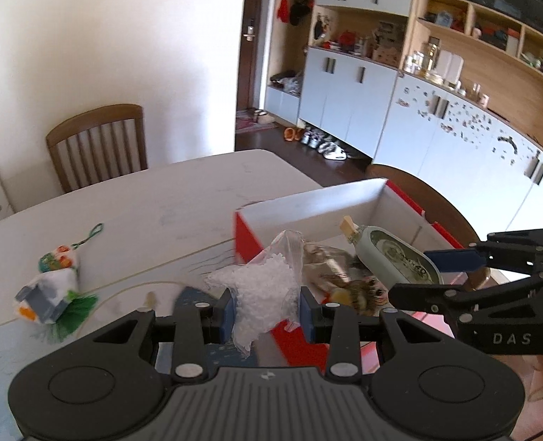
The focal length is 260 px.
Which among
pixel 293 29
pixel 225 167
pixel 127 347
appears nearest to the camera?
pixel 127 347

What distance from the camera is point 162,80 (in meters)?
1.02

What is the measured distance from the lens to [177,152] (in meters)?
1.30

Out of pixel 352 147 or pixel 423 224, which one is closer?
pixel 423 224

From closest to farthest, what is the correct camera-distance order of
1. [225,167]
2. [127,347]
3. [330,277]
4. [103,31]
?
1. [127,347]
2. [330,277]
3. [225,167]
4. [103,31]

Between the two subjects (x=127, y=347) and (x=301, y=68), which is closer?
(x=127, y=347)

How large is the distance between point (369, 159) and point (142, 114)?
1895mm

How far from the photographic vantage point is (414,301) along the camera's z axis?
145 millimetres

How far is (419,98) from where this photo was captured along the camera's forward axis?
1539mm

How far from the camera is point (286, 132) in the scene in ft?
8.69

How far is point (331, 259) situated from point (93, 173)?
1.14 m

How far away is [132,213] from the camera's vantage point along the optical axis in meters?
0.45

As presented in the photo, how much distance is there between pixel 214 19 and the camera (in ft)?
3.12

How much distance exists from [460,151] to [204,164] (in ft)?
5.59

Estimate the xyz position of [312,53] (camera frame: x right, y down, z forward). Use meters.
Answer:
(0.397, -1.618, 2.160)

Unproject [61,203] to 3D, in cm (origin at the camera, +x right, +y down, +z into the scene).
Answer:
(-46.5, -4.2, 44.9)

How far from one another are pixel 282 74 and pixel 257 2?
98.0cm

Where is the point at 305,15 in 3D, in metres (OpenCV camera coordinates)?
(0.390, -2.305, 2.284)

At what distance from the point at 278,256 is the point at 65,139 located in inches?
44.34

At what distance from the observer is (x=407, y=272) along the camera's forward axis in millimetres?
172

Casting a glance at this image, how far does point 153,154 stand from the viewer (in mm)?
1221

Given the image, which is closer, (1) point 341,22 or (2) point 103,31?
(2) point 103,31

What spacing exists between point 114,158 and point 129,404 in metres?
1.25
